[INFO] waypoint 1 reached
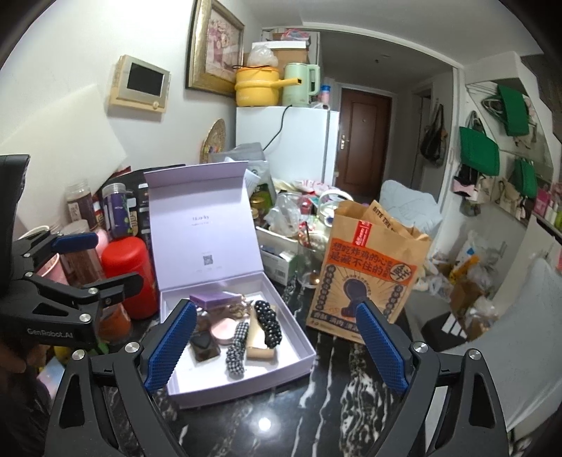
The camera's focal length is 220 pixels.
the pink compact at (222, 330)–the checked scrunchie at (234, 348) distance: 5.2 cm
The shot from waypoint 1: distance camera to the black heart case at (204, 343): 31.2 cm
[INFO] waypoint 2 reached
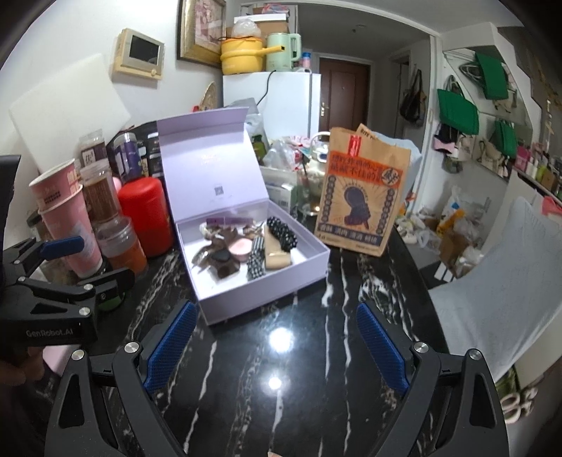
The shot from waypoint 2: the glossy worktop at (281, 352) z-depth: 26.7 cm
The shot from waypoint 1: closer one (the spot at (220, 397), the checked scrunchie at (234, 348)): the spot at (220, 397)
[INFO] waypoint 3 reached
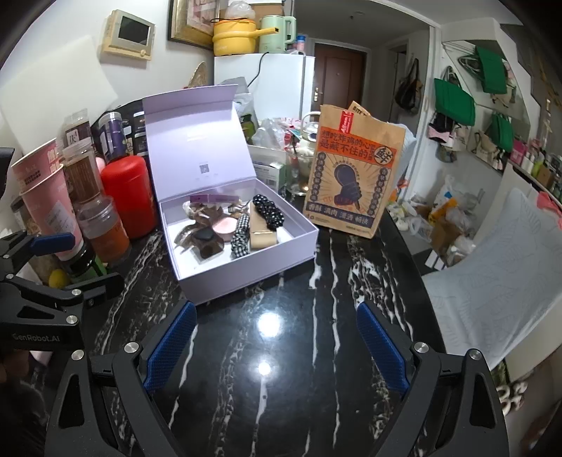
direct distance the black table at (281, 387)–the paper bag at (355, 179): 34.6 cm
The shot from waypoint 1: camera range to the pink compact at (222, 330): 35.4 cm
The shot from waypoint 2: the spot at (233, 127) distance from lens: 49.2 cm
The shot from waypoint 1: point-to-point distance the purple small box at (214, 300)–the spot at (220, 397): 16.4 cm
